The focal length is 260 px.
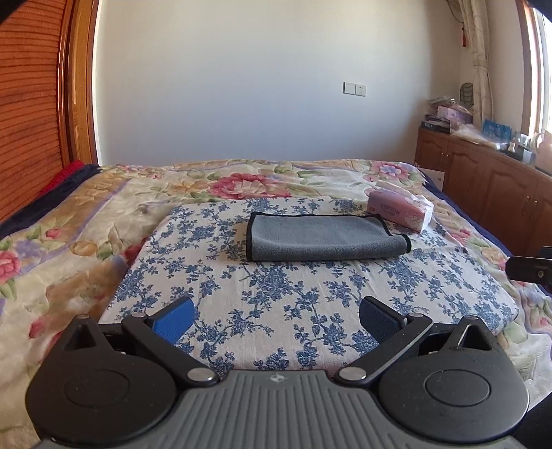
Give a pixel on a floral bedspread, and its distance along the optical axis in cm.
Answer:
(86,221), 51.8 cm

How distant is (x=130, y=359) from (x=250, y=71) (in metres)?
1.79

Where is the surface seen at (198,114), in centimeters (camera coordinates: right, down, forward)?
(-54.3, -84.9, 154.2)

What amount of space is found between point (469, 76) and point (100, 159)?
3003mm

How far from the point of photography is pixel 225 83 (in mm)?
1455

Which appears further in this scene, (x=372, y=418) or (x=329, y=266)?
(x=329, y=266)

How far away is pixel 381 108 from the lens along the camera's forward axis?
1602 mm

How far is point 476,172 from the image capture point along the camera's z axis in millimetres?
1131

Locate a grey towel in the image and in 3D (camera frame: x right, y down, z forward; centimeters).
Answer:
[324, 238], at (8.6, 0.0, 47.5)

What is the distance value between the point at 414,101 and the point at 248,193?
1666 millimetres

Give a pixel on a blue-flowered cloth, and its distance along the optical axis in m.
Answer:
(304, 297), 0.342 m

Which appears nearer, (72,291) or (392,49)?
(72,291)

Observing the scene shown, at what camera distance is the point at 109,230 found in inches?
20.35

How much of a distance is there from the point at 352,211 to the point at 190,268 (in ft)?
1.37

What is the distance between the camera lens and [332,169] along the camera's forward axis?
38.83 inches

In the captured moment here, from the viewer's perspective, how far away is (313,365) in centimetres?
24.3

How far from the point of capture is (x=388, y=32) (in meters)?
1.28

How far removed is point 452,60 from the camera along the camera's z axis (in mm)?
1346

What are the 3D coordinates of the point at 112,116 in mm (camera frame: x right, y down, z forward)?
(-1221, -904, 1441)

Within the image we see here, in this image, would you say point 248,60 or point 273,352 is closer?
point 273,352
